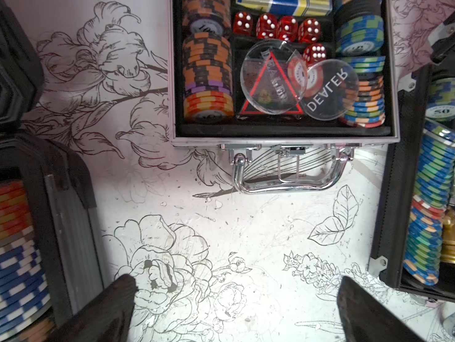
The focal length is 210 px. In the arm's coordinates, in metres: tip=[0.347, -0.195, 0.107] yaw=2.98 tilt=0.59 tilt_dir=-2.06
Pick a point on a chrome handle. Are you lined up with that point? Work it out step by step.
Chrome handle: at (276, 185)
Spot straight below the gripper: (215, 238)
Offset right in the picture ~ 0.054 m
Offset up in the picture ~ 0.045 m
Picture right, in the arm's axes = (cos(yaw), sin(yaw)) = (cos(2.98), sin(2.98)) = (-0.987, 0.161)
Picture up, in the arm's axes = (-sin(yaw), cos(yaw)) = (-0.161, -0.987)
Move = offset right * picture right + offset up * picture up = 0.054 * (-0.987, 0.161) + 0.045 * (-0.161, -0.987) = (-0.061, -0.036) m
Goal = tip + move = (0.347, -0.195) + (-0.061, -0.036) = (0.286, -0.231) m
Distance to move = sqrt((-0.061)**2 + (-0.036)**2) = 0.071 m
Lined up (within 0.02 m)? 0.071 >= 0.02, so no
